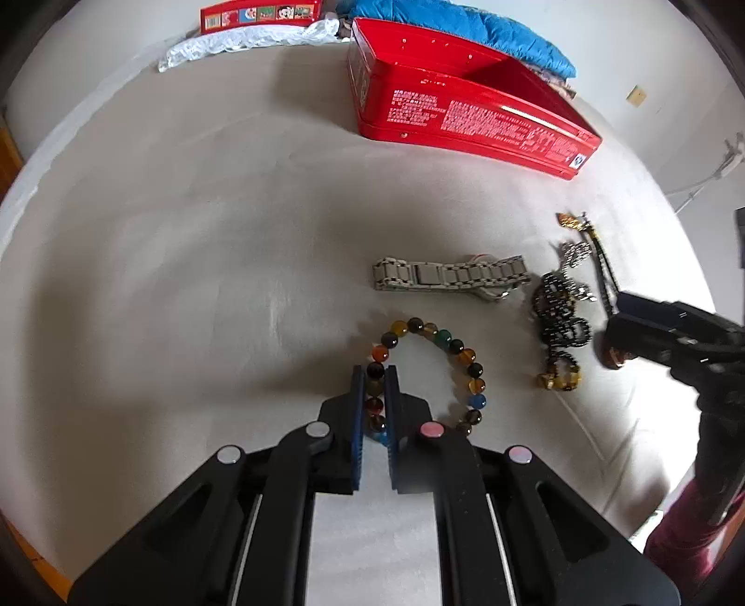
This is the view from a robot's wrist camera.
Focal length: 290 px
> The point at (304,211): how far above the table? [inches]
About 0.0in.
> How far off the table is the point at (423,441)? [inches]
About 1.9in.
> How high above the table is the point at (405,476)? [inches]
About 1.9in.
